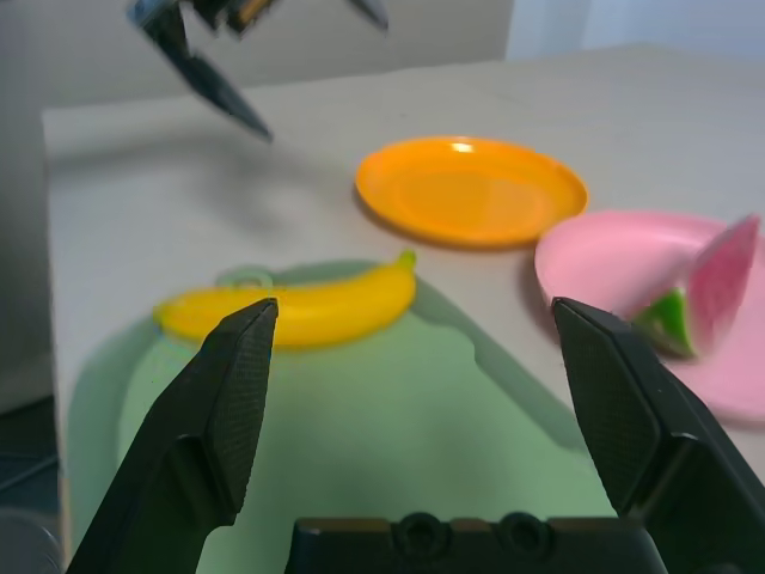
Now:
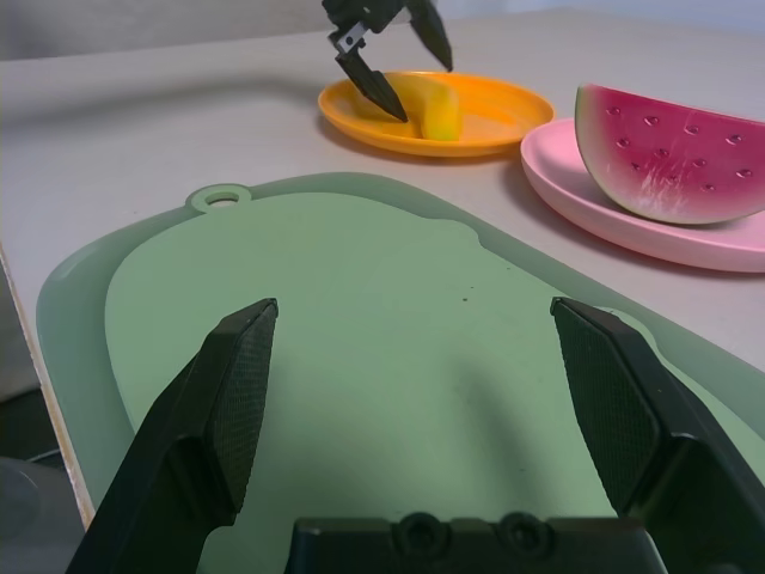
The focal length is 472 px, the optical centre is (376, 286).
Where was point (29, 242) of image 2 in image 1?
[78, 319]
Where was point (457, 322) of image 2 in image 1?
[432, 450]
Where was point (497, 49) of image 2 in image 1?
[551, 104]
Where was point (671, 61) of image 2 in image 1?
[740, 124]
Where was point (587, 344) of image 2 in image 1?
on the gripper
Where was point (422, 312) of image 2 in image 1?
[401, 434]
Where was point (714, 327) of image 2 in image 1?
hidden
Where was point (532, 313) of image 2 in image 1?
[508, 447]
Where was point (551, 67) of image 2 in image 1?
[603, 129]
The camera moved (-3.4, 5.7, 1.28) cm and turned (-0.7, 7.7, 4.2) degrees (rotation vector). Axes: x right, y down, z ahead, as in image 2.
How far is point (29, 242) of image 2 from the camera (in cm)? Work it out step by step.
Match in image 1: (78, 319)
Lens distortion: small
Corrected for the turn = (78, 319) rotated by (0.7, -7.7, -4.2) degrees = (-16, 343)
Parallax in y = 343 − 242 = 101 px
Pixels from centre = 343 − 286 = 57 px
Depth = (focal length × move down − pixels from centre × move ahead) / parallax = (472 × 5.7 − 57 × 1.28) / 101 = (2690.4 − 72.96) / 101 = 2617.44 / 101 = 25.9 cm
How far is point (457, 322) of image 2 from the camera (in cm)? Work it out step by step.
Match in image 1: (432, 450)
Lens distortion: small
Corrected for the turn = (432, 450) rotated by (0.7, -7.7, -4.2) degrees = (380, 440)
Parallax in y = 440 − 322 = 118 px
Pixels from centre = 440 − 286 = 154 px
Depth = (focal length × move down − pixels from centre × move ahead) / parallax = (472 × 5.7 − 154 × 1.28) / 118 = (2690.4 − 197.12) / 118 = 2493.28 / 118 = 21.1 cm
